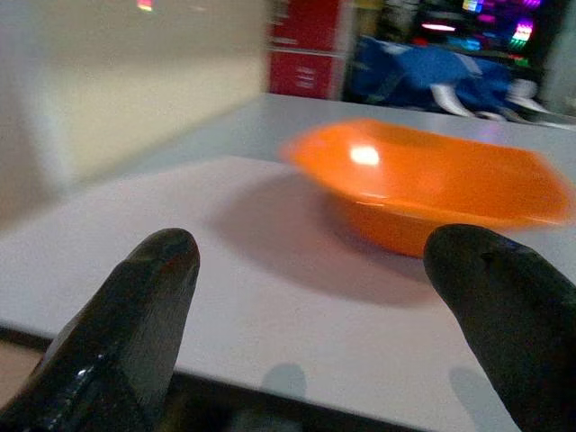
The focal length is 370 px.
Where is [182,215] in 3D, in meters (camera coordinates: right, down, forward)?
(-0.087, 0.002, 0.299)

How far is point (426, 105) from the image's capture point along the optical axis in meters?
0.854

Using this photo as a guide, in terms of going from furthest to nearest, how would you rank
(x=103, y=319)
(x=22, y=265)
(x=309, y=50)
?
(x=309, y=50) > (x=22, y=265) > (x=103, y=319)

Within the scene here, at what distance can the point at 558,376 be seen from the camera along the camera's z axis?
0.060 m

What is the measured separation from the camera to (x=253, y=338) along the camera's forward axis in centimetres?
19.1

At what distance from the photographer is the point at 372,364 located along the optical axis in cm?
18.3

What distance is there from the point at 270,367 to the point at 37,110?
29.5cm

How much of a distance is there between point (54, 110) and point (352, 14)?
0.738m

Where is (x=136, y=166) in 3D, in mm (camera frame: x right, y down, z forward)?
(-159, -50, 381)

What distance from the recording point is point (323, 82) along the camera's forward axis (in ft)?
2.884

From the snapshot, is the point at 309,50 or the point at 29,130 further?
the point at 309,50

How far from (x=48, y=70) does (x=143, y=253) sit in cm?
32.4

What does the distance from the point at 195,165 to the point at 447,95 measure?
2.287 ft

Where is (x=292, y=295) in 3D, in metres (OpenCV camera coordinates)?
(0.004, 0.051, 0.223)

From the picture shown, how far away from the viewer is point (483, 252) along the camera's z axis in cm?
7.9

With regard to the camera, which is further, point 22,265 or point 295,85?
point 295,85

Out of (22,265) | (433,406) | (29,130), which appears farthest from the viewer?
(29,130)

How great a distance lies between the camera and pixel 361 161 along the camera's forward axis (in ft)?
1.074

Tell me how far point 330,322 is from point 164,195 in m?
0.200

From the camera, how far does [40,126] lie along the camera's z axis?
1.031 feet

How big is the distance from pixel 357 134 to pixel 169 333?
287mm

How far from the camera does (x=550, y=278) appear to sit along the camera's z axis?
0.068 m
